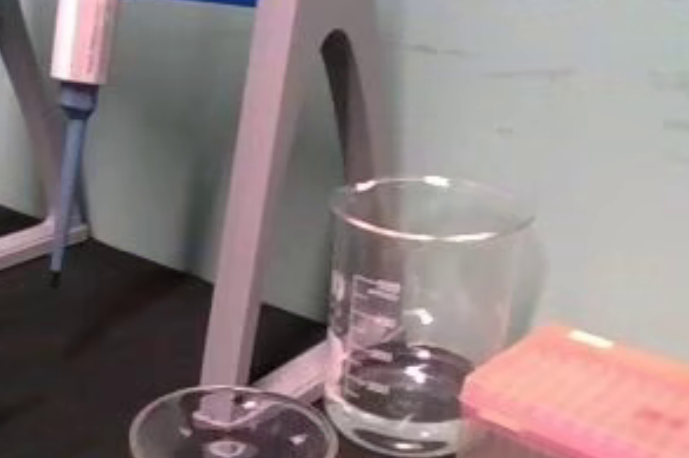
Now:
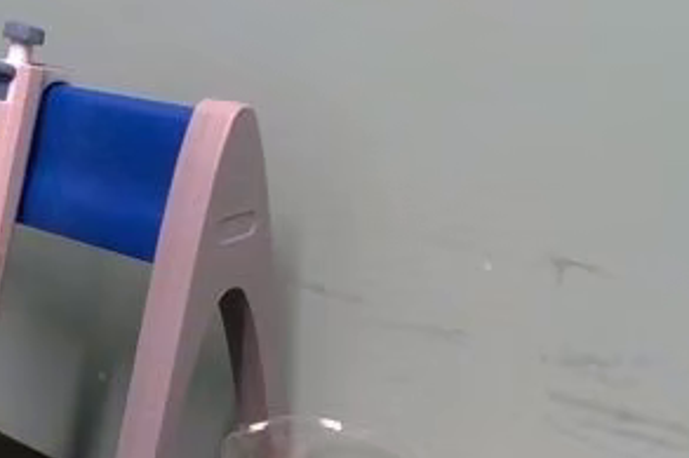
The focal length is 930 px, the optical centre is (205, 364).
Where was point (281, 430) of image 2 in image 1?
[388, 191]
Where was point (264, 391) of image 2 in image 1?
[371, 148]
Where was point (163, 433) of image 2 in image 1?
[272, 174]
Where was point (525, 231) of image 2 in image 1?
out of view
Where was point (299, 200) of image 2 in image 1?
out of view
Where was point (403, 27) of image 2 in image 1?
out of view
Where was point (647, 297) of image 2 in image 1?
out of view
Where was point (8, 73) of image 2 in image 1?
out of view
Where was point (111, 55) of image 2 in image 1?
out of view
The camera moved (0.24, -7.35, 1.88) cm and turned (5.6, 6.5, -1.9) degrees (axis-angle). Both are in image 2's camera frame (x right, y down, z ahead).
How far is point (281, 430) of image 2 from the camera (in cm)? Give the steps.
Same point in image 1: (388, 191)
Lens distortion: small
Without the rotation = (388, 191) rotated by (-5.6, -6.5, 1.9) degrees = (283, 290)
Shift in y = 290 − 430 = -140 px
Pixels from centre = 290 − 364 = -74 px
Depth = (focal length × move down − pixels from centre × move ahead) ÷ shift = (930 × (-7.35) − (-74) × 1.88) ÷ (-140) = (-6835.5 − (-139.12)) ÷ (-140) = -6696.38 ÷ (-140) = 47.8 cm
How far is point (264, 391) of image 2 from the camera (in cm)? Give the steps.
Same point in image 1: (371, 148)
Lens distortion: small
Without the rotation = (371, 148) rotated by (-5.6, -6.5, 1.9) degrees = (267, 248)
Shift in y = 248 − 391 = -143 px
Pixels from centre = 248 − 364 = -116 px
Depth = (focal length × move down − pixels from centre × move ahead) ÷ shift = (930 × (-7.35) − (-116) × 1.88) ÷ (-143) = (-6835.5 − (-218.08)) ÷ (-143) = -6617.42 ÷ (-143) = 46.3 cm
